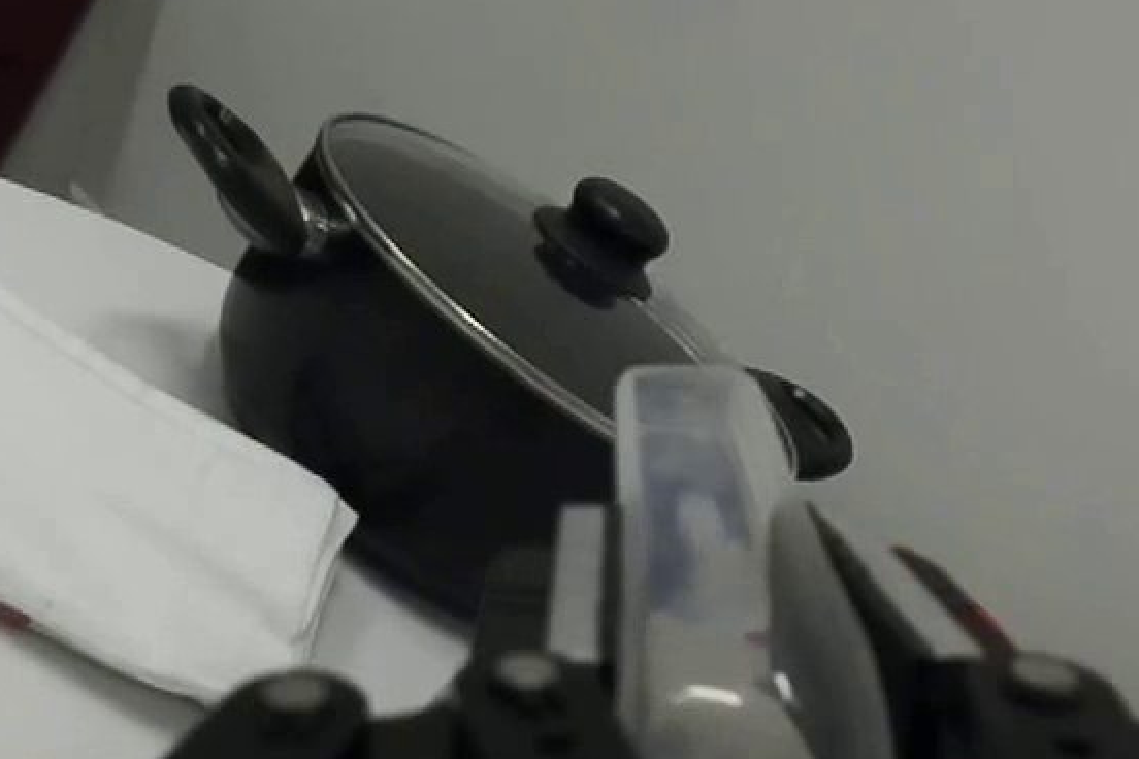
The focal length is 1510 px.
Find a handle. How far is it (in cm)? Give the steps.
Location: (258, 194)
Edge pixels: (179, 85), (300, 257)
Size in the image = √((300 − 179)² + (257 − 85)²) = 210 px
Real size ≈ 7.5 cm
Distance = focal length × real size / size in the image = 1510 × 7.5 / 210 = 53.9 cm
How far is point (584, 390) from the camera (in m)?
0.530
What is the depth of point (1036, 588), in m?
0.852
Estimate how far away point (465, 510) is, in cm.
54.6
